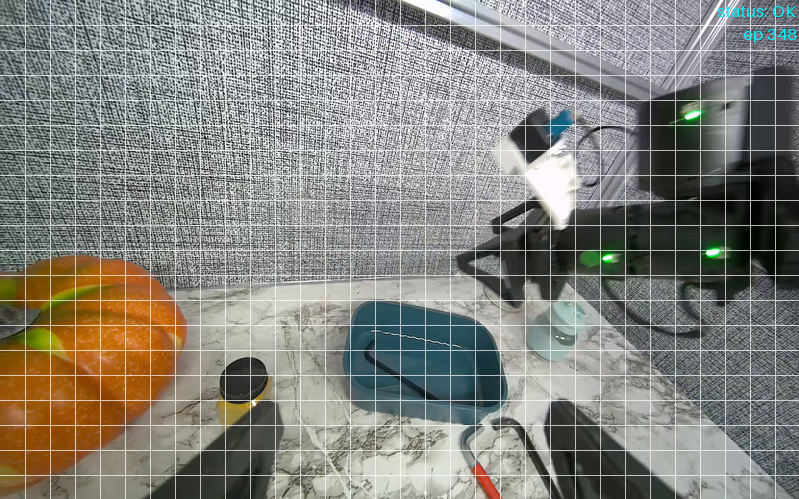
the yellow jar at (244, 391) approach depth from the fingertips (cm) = 12.9
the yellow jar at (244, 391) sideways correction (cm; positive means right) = -16.4
